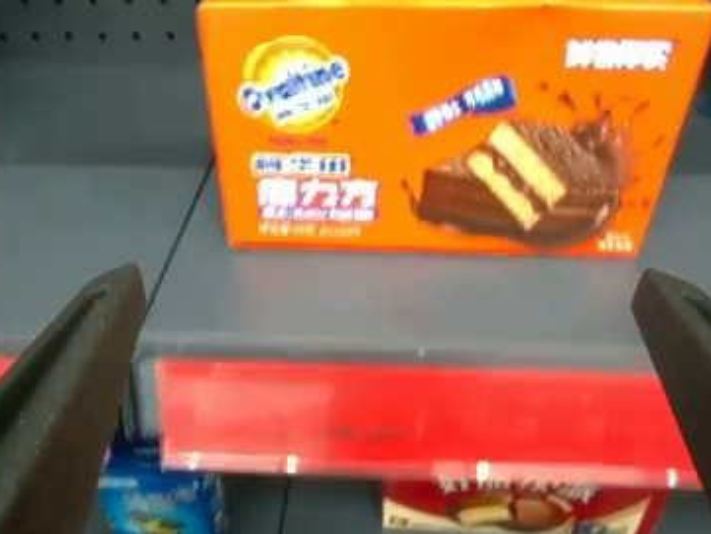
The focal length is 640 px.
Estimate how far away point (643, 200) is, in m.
0.26
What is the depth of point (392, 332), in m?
0.24
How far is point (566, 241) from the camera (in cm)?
26.9
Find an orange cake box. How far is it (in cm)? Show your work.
Pixel: (450, 111)
Edge pixels: (209, 106), (681, 118)
Size in the image = √((681 - 209)² + (118 - 106)²) = 472 px
True size ≈ 17.5 cm
Depth = focal length × true size / size in the image = 640 × 17.5 / 472 = 23.7 cm
